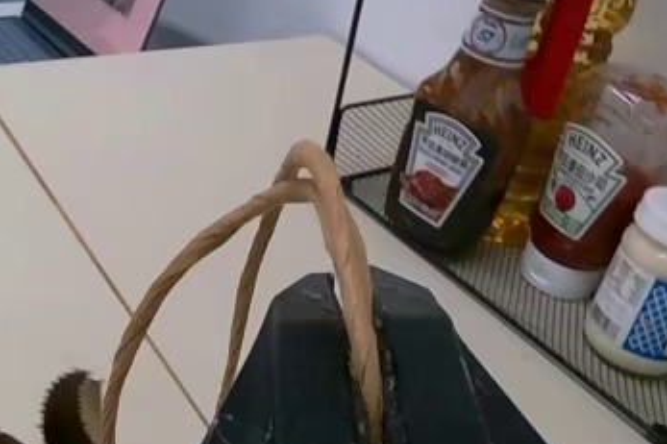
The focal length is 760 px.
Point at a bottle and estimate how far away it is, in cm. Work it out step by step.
Position in the image: (464, 135)
Opposite edges: (421, 83), (527, 116)
Apparent size = √((527 − 421)² + (116 − 83)²) = 111 px
Real size ≈ 7.3 cm
Distance = focal length × real size ÷ apparent size = 760 × 7.3 ÷ 111 = 50.0 cm
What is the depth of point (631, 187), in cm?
46.0
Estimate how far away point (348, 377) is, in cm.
6.9
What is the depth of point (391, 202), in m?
0.548
